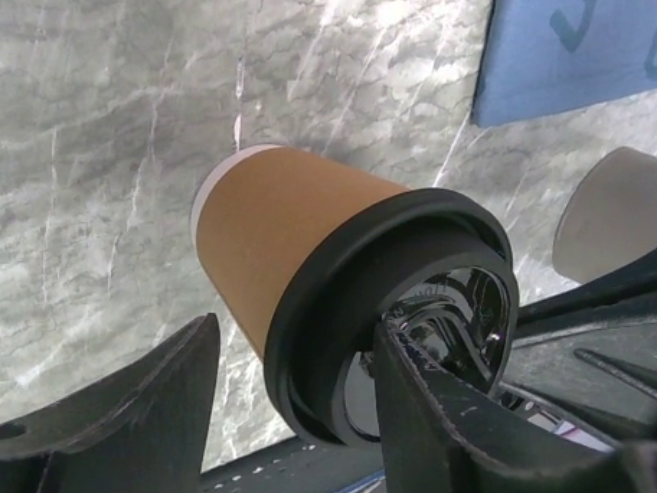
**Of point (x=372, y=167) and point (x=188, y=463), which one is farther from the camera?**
Point (x=372, y=167).

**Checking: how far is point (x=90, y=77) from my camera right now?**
17.9 centimetres.

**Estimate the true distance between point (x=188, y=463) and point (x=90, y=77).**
12.7 centimetres.

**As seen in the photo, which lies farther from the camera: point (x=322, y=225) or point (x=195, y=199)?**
Point (x=195, y=199).

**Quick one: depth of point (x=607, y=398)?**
19.2 centimetres.

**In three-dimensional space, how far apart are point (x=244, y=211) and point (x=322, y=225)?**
3.8 centimetres.

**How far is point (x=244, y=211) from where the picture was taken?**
18.6 centimetres.

